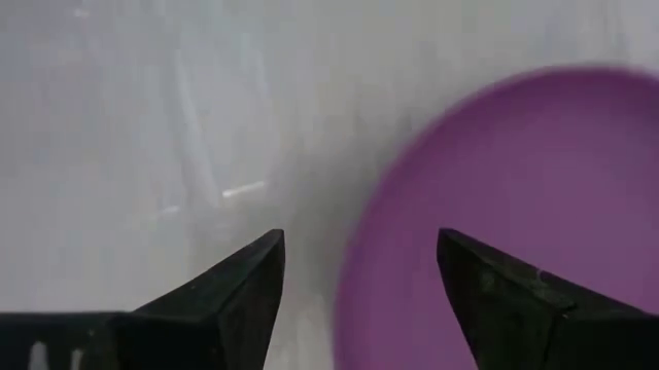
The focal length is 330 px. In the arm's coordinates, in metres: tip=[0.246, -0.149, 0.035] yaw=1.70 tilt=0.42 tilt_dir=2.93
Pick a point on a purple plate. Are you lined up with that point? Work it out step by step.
Purple plate: pixel (515, 206)
Spot straight below the gripper: (342, 234)
Offset right in the picture ≈ 0.082 m
Offset up in the picture ≈ 0.013 m
Picture right, in the arm's axes = (cos(yaw), sin(yaw)) = (cos(1.70), sin(1.70)) = (-0.129, 0.992)
Picture up, in the arm's axes = (-sin(yaw), cos(yaw)) = (-0.992, -0.129)
Move = offset right · picture right + offset up · picture up = 0.082 · (-0.129, 0.992) + 0.013 · (-0.992, -0.129) = (-0.023, 0.080) m
Target = tip + move = (0.246, -0.149) + (-0.023, 0.080) = (0.223, -0.069) m
Length of the move = √((-0.023)² + 0.080²) = 0.083 m
Lined up (within 0.02 m)? 0.083 ≥ 0.02, so no
